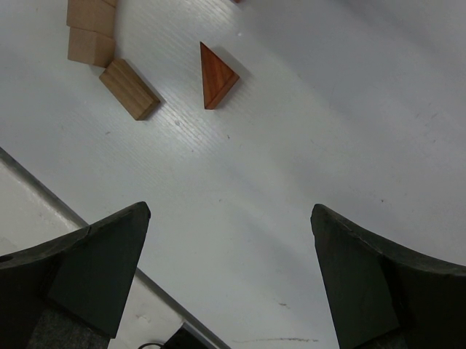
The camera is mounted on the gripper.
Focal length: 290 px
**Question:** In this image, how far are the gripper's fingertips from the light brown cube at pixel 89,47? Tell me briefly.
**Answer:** Looks like 9.0 inches.

